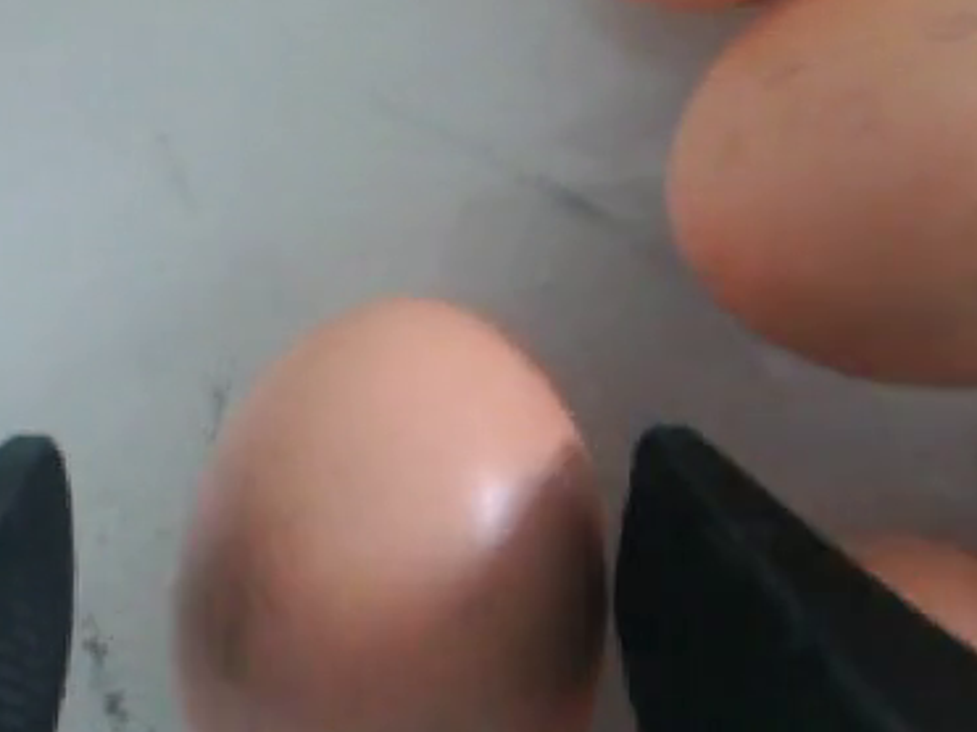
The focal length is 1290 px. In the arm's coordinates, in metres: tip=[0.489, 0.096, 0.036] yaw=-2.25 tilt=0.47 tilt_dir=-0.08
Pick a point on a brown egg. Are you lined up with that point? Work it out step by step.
Brown egg: pixel (393, 641)
Spot straight below the gripper: (356, 527)
Error right in the image ≈ 0.006 m
Error up in the image ≈ -0.006 m
Image right, in the arm's axes = (cos(yaw), sin(yaw)) = (cos(-2.25), sin(-2.25)) = (-0.628, -0.778)
Image up, in the arm's axes = (-sin(yaw), cos(yaw)) = (0.778, -0.628)
Move = error right · image right + error up · image up = 0.006 · (-0.628, -0.778) + (-0.006) · (0.778, -0.628) = (-0.008, -0.001) m
Target = tip + move = (0.489, 0.096) + (-0.008, -0.001) = (0.481, 0.095) m
Length of the move = √((-0.008)² + (-0.001)²) = 0.008 m
Lined up (within 0.02 m)? 0.008 < 0.02, so yes
